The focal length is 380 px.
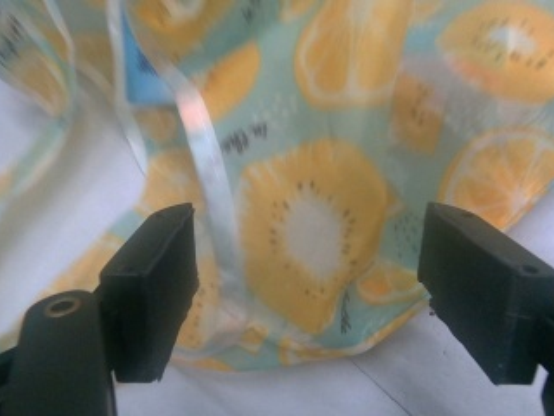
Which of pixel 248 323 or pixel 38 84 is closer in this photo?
pixel 248 323

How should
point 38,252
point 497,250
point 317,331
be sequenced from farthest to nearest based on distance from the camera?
point 38,252
point 317,331
point 497,250

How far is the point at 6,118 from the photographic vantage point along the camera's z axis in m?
0.23

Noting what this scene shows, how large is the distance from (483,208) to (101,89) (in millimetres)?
196

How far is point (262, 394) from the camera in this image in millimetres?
135

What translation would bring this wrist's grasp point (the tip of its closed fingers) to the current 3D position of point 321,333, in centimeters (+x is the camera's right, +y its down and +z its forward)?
(0.6, 3.1, 0.5)

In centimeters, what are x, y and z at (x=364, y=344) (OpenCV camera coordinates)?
(2.8, 4.4, 12.2)

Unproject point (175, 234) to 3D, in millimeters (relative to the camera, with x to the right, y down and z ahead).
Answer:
(-22, 6, 83)

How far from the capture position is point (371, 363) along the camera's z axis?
134 millimetres

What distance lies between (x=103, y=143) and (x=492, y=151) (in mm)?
184

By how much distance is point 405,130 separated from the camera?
14.1 cm

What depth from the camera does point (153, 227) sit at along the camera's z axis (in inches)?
3.36

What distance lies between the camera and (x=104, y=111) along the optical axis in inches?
8.14

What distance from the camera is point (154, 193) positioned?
0.17m

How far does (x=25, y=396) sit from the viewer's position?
4.7cm

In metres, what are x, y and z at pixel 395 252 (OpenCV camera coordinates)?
(0.040, 0.015, 0.126)

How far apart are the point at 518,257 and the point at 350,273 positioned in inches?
2.23

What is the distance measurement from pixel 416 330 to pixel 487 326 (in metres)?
0.07

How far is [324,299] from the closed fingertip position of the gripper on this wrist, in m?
0.02

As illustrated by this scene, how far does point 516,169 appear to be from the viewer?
5.09 inches

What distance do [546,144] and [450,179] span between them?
1.53 inches

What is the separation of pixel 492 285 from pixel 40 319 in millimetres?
80

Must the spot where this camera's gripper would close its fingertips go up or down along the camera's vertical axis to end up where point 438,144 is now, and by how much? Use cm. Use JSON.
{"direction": "up", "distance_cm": 3.2}

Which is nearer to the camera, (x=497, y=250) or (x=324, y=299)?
(x=497, y=250)

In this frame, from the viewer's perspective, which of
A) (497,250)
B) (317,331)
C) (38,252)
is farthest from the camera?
(38,252)

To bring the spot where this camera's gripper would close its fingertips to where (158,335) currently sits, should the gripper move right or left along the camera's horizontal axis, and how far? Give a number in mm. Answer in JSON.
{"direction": "left", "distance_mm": 31}
